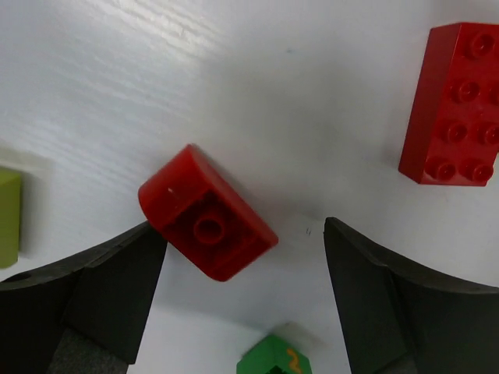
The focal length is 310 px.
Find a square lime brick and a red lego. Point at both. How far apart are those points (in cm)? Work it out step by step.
Square lime brick: at (9, 178), depth ≈ 13.0 cm
Red lego: at (451, 147), depth ≈ 12.6 cm
Offset across the image ≈ 18.7 cm
Depth offset = 13.0 - 12.6 = 0.4 cm
Total distance = sqrt(offset across the image^2 + depth offset^2) = sqrt(18.7^2 + 0.4^2) = 18.7 cm
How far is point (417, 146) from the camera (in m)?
0.13
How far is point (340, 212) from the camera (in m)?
0.15
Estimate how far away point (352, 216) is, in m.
0.16
